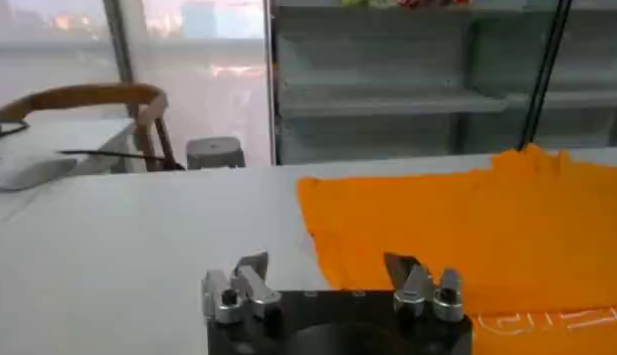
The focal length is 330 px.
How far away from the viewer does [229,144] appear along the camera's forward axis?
156.9 cm

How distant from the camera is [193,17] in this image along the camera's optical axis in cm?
155.8

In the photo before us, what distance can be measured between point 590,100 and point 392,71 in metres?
0.793

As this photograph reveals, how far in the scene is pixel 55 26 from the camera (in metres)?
1.518

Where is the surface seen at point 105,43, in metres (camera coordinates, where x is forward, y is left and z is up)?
(1.567, 0.967, 0.635)

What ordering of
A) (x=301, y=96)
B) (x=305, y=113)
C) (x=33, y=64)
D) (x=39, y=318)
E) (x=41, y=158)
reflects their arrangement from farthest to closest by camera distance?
(x=33, y=64), (x=301, y=96), (x=305, y=113), (x=41, y=158), (x=39, y=318)

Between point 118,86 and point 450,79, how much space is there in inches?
61.19

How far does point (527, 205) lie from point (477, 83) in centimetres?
131.4

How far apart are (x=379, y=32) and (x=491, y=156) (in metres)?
1.081

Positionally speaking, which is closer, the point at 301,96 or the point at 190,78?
the point at 301,96

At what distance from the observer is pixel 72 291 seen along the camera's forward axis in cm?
28.0

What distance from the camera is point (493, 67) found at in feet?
4.679

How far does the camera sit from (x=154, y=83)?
1658 millimetres

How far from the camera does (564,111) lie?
1678mm

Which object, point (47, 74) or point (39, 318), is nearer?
point (39, 318)

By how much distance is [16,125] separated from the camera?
2.442ft

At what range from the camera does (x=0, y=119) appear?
113.2 centimetres

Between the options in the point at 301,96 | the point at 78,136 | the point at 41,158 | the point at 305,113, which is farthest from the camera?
the point at 301,96

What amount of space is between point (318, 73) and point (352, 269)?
4.341 feet

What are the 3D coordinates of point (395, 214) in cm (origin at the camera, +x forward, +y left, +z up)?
(39.3, -10.3, -4.4)

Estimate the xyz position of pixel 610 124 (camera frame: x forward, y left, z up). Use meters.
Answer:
(1.753, -1.607, 0.283)

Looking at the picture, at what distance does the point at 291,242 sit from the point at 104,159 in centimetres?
47.3

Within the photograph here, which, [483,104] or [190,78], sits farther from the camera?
[190,78]
